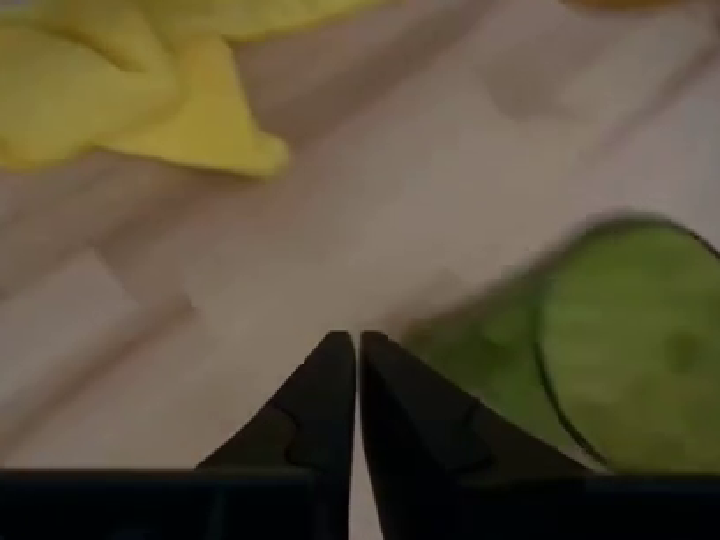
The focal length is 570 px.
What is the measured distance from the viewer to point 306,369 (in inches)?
3.39

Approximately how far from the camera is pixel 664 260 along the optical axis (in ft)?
0.688

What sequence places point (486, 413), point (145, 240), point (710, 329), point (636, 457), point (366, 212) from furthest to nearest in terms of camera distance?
point (366, 212) > point (145, 240) > point (710, 329) > point (636, 457) > point (486, 413)

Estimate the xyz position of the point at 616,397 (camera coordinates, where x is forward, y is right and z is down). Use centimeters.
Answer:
(19.4, 8.3, 4.2)

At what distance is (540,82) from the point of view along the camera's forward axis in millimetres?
412

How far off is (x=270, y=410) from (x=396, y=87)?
1.103ft

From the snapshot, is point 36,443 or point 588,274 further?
point 36,443

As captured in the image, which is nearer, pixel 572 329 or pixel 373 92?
pixel 572 329

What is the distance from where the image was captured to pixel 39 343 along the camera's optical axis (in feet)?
0.925

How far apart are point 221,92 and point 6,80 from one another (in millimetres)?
112

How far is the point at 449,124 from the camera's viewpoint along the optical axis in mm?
382

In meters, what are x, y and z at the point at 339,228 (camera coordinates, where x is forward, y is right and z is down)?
(0.344, -0.013, -0.025)

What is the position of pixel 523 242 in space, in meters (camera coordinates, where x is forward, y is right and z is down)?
(0.380, 0.104, -0.018)

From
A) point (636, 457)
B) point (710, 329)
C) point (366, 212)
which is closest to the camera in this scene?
point (636, 457)

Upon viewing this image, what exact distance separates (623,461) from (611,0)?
0.136 m

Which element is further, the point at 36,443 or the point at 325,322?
the point at 325,322

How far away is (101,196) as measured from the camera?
12.05 inches

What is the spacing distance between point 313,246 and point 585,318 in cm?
17.7

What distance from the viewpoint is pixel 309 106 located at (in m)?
0.355

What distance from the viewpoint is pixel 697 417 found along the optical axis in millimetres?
203

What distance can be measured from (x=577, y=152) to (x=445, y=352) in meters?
0.211

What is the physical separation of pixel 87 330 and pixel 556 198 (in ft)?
1.000

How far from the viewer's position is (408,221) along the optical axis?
0.359 meters
